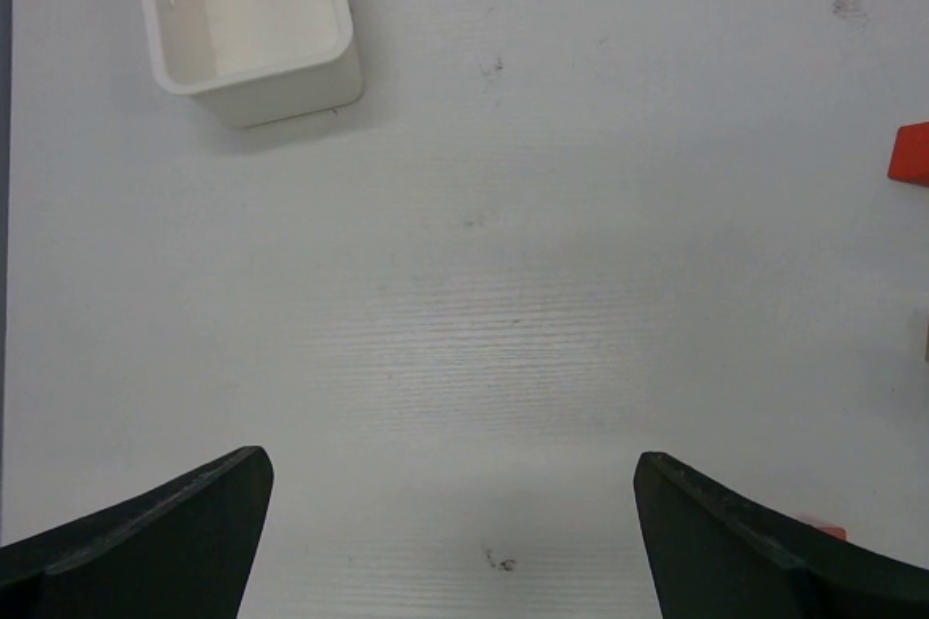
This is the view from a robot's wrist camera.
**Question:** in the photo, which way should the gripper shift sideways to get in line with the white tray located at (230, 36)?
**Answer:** left

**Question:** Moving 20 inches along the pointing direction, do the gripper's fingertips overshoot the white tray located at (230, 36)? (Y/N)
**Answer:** Y

